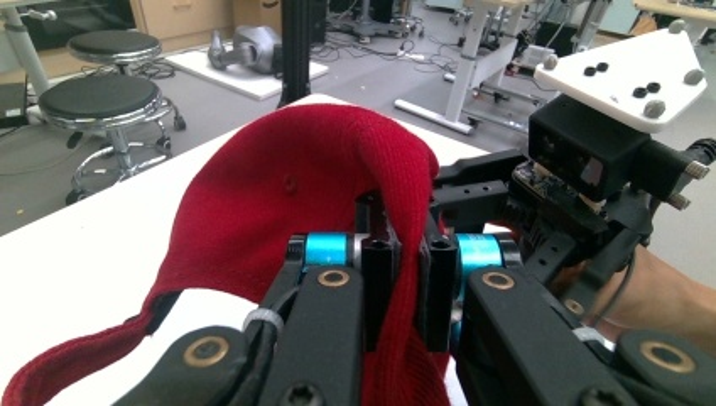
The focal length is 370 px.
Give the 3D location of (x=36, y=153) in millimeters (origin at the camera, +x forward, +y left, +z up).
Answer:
(1571, 1391, 216)

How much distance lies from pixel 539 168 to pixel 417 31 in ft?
13.668

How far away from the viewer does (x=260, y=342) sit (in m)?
0.064

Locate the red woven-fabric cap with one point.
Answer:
(313,181)

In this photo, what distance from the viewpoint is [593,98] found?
0.140 meters

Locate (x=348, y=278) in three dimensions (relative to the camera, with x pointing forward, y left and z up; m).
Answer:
(0.071, 0.002, -0.015)

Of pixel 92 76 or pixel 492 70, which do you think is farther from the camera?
pixel 492 70

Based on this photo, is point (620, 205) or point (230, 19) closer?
point (620, 205)

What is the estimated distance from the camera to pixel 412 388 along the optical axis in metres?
0.087

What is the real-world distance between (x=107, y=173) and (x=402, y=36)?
10.061 ft

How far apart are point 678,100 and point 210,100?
228.0 cm

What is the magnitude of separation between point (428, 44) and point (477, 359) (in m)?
3.891

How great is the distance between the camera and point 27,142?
162.3 centimetres

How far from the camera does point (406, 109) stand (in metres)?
2.335

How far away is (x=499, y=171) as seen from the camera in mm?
204

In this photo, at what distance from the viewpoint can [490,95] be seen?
2.634 metres

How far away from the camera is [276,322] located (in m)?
0.068

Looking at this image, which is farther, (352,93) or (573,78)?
(352,93)
